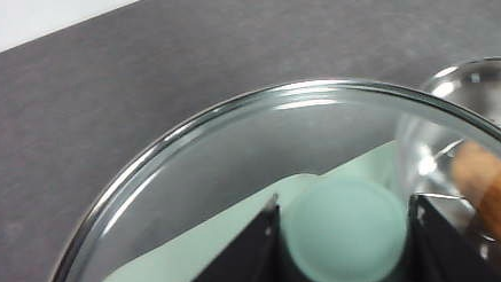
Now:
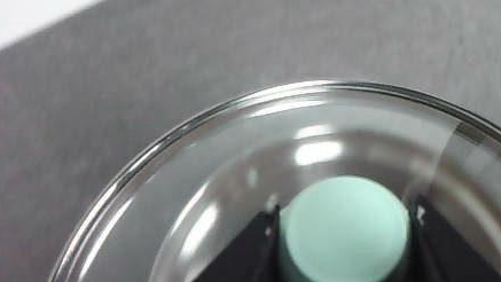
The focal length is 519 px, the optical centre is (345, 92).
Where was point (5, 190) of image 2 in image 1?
[235, 75]
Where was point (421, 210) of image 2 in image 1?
on the gripper
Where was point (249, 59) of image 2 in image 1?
[414, 6]
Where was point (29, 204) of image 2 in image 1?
[253, 87]
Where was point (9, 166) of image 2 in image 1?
[237, 58]
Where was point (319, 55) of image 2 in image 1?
[472, 12]
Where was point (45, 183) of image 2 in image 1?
[263, 75]
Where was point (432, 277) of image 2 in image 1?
on the gripper
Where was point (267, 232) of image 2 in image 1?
on the gripper
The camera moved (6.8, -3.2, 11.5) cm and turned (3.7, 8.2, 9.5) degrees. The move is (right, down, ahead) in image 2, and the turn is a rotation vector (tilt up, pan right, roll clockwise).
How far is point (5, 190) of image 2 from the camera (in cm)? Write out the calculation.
Match in image 1: (235, 75)
Lens distortion: small
Without the rotation = (235, 75) rotated by (-3.7, -8.2, -9.5) degrees = (156, 134)
Shift in x = 156 - 5 = 151 px
Pixels from centre = 156 - 345 = -189 px
Depth = (focal length * move right - pixels from centre * move ahead) / shift = (519 * 6.8 - (-189) * 11.5) / 151 = (3529.2 - (-2173.5)) / 151 = 5702.7 / 151 = 37.8 cm
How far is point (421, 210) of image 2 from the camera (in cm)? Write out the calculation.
Match in image 1: it moves with the camera, so can't triangulate
Depth: about 11.2 cm
